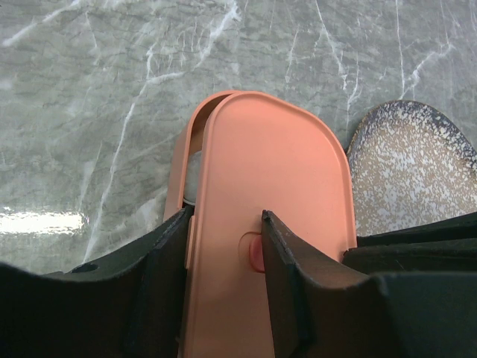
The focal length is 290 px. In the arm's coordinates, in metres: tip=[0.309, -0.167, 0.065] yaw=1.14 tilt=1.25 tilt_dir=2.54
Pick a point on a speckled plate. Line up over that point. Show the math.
Speckled plate: pixel (413, 162)
Where the gripper would land: (225, 215)
Gap right in the image ≈ 0.237 m
Gap up in the image ≈ 0.092 m
Image right, in the arm's axes = (cos(yaw), sin(yaw)) = (cos(1.14), sin(1.14)) = (0.418, 0.909)
Image up, in the arm's axes = (-sin(yaw), cos(yaw)) = (-0.909, 0.418)
Move = gap right × image right + gap up × image up = 0.237 × (0.418, 0.909) + 0.092 × (-0.909, 0.418) = (0.015, 0.254) m
Goal = tip + move = (0.309, -0.167) + (0.015, 0.254) = (0.324, 0.087) m
Length of the move = √(0.015² + 0.254²) = 0.254 m
Lined up before moving (within 0.02 m)? 0.254 ≥ 0.02, so no
